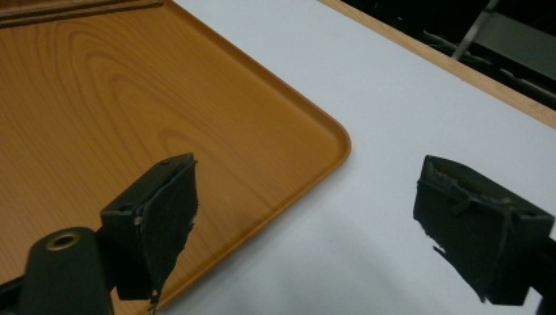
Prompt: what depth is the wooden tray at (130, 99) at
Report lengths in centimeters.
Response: About 24.8 cm.

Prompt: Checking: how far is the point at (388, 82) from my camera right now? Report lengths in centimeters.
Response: Somewhere near 33.7 cm.

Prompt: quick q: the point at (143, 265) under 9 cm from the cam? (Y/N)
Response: Y

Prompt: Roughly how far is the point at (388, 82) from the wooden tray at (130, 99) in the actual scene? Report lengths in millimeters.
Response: I get 279 mm.

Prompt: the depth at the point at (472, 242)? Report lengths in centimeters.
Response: Close to 7.2 cm.

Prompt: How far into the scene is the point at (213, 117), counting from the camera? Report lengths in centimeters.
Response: Roughly 24.9 cm from the viewpoint.

